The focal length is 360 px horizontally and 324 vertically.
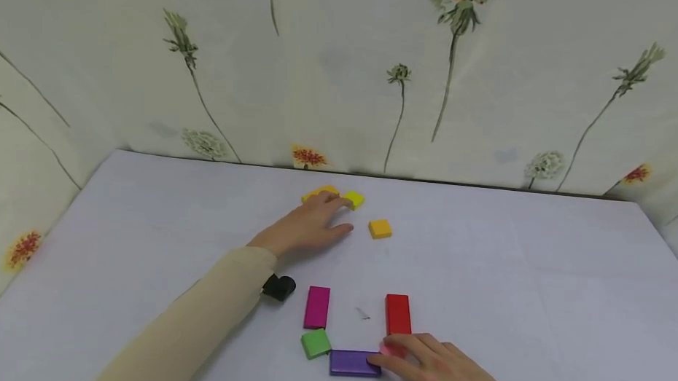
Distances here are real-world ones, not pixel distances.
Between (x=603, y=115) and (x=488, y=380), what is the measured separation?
18.79 inches

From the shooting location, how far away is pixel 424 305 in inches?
19.94

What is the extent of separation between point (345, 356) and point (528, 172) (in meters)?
0.490

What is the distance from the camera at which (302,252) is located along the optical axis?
20.38 inches

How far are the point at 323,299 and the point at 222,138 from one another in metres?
0.343

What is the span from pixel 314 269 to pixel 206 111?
0.317 m

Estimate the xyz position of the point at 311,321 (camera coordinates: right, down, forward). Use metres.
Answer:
(-0.036, 0.188, 0.460)

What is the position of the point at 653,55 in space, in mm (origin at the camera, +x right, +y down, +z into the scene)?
(409, -195, 481)

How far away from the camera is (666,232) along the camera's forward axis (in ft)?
2.095

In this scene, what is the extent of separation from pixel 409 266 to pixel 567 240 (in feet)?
0.931

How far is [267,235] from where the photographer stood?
18.53 inches

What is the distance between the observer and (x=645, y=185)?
0.692 meters

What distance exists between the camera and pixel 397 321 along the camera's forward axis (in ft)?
1.528

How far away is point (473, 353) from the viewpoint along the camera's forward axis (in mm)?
460

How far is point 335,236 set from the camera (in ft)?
1.758

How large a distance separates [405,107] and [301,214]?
0.795 ft

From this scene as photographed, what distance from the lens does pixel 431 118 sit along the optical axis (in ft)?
1.845

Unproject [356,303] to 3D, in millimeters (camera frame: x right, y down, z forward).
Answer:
(24, 172, 488)

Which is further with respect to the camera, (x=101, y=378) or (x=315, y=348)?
(x=315, y=348)
